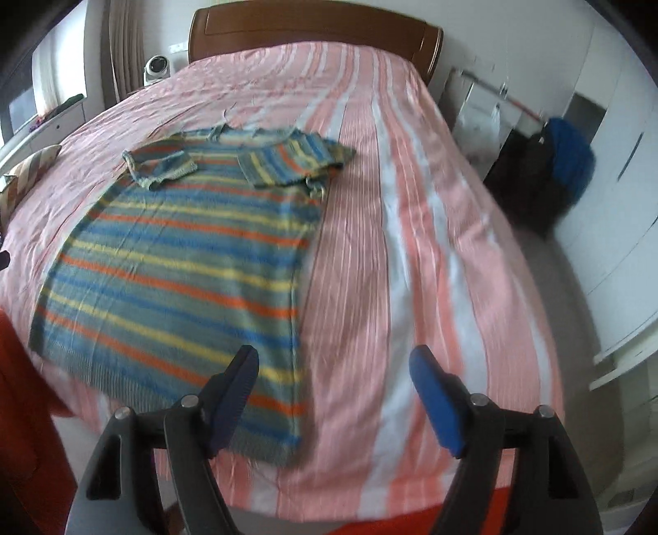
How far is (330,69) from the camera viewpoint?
100.1 cm

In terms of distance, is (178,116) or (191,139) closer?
(191,139)

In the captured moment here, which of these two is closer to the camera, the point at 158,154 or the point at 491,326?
the point at 491,326

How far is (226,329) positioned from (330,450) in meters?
0.134

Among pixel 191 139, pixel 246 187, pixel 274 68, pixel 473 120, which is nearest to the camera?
pixel 246 187

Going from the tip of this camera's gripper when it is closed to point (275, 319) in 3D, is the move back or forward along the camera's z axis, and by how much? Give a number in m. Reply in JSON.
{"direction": "forward", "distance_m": 0.090}

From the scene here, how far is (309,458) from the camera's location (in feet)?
0.548

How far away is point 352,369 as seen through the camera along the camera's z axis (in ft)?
0.693

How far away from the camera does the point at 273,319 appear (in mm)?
219

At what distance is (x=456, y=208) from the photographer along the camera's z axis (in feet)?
1.253

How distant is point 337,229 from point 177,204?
0.704 ft

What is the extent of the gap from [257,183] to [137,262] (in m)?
0.192

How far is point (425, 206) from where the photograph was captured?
0.368 m

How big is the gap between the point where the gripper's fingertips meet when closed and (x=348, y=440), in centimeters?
10.6

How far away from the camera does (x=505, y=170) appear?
138.7 centimetres

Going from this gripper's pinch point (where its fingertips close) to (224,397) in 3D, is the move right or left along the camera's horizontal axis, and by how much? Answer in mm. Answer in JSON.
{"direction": "left", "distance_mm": 37}

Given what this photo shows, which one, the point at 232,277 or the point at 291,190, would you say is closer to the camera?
the point at 232,277

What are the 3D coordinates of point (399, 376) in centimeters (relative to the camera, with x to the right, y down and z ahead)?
(6.1, 8.5, 21.4)

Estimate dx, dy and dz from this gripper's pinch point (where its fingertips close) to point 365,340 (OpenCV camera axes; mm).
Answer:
(29, 17, 100)

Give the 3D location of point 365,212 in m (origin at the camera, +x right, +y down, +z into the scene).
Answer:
(0.045, -0.098, 0.339)

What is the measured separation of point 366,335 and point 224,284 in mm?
143

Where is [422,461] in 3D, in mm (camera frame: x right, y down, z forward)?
(79, 158, 173)

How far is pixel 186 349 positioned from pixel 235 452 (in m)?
0.098

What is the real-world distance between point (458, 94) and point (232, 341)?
1840 millimetres

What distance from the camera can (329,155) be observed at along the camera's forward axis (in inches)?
15.06

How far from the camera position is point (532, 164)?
1157 millimetres

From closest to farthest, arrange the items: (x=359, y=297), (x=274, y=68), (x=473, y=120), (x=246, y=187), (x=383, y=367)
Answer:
(x=383, y=367) → (x=359, y=297) → (x=246, y=187) → (x=274, y=68) → (x=473, y=120)
